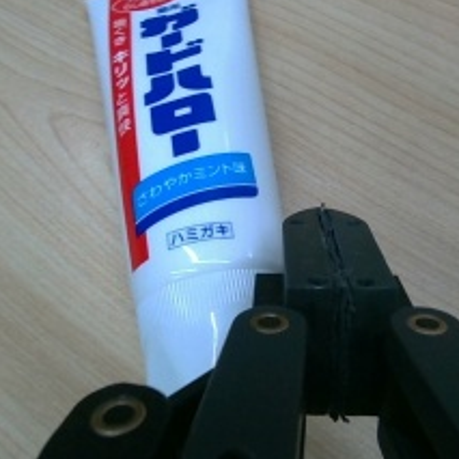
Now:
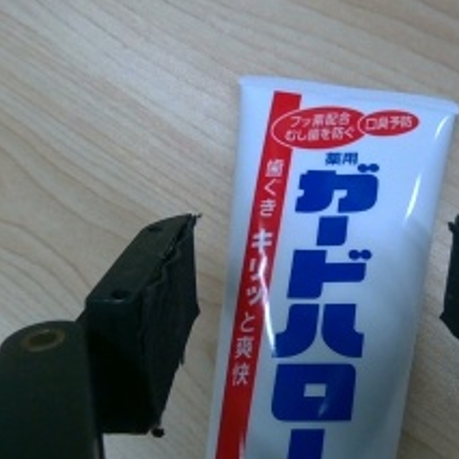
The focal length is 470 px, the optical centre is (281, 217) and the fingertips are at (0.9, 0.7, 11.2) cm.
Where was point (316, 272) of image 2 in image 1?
[165, 59]
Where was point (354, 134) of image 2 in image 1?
out of view
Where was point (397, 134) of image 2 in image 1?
out of view
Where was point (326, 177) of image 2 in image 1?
[160, 19]
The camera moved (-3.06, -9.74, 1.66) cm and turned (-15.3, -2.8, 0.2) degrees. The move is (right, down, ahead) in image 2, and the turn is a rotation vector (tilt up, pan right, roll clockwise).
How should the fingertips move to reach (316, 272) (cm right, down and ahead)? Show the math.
Same point in image 1: (165, 59)
Lens distortion: small
With the camera's turn undone = (165, 59) rotated by (15.3, 2.8, -0.2) degrees = (174, -95)
Parallax in y = -95 - 272 = -367 px
Pixels from centre = -95 - 217 = -312 px
Depth = (focal length × move down - pixels from centre × move ahead) / parallax = (470 × (-9.74) - (-312) × 1.66) / (-367) = (-4577.8 - (-517.92)) / (-367) = -4059.88 / (-367) = 11.1 cm
Right of the camera = (x - centre x) × depth / focal length = (316 - 281) × 11.1 / 470 = 0.8 cm
Down from the camera = (y - centre y) × depth / focal length = (272 - 217) × 11.1 / 470 = 1.3 cm
From the fingertips = (right, down, depth) - fingertips = (0.8, 1.3, 11.1) - (0.9, 0.7, 11.2) = (-0.1, 0.6, -0.1) cm
Between the fingers? yes
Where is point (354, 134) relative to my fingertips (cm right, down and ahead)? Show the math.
Same point in image 1: out of view, so can't triangulate
Depth ≈ 12.3 cm
Right of the camera = (x - centre x) × depth / focal length = (354 - 281) × 12.3 / 470 = 1.9 cm
Down from the camera = (y - centre y) × depth / focal length = (134 - 217) × 12.3 / 470 = -2.2 cm
From the fingertips = (right, down, depth) - fingertips = (1.9, -2.2, 12.3) - (0.9, 0.7, 11.2) = (1.0, -2.9, 1.1) cm
Between the fingers? no
